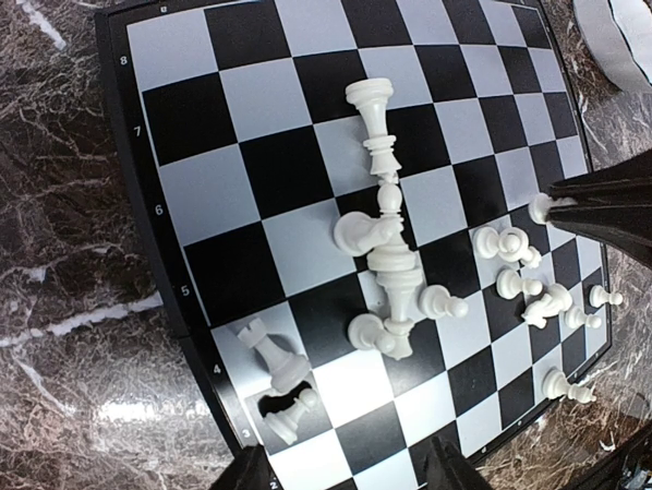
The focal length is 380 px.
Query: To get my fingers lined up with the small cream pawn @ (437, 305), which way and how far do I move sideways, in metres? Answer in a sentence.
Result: Measured left/right from the fingertips, the small cream pawn @ (437, 305) sits 0.041 metres to the right.
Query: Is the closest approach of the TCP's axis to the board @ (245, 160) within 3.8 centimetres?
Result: No.
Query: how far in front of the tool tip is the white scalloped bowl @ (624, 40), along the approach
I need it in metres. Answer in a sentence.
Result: Counting only the direction the gripper points, the white scalloped bowl @ (624, 40) is ahead of the jaw tips by 0.195 metres.
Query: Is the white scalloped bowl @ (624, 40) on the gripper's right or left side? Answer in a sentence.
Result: To reach the white scalloped bowl @ (624, 40), the hand has to go right.
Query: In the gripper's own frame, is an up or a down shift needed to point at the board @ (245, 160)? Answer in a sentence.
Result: In the end effector's frame, pointing straight at the board @ (245, 160) requires the gripper to move up.
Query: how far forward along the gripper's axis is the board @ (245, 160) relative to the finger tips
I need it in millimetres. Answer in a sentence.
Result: Only counting the approach direction, the board @ (245, 160) is forward of the fingertip plane by 78 millimetres.
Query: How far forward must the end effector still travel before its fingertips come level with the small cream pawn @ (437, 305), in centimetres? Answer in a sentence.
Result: Ignoring sideways offset, the small cream pawn @ (437, 305) is ahead of the fingertips along the approach axis by 7.8 centimetres.
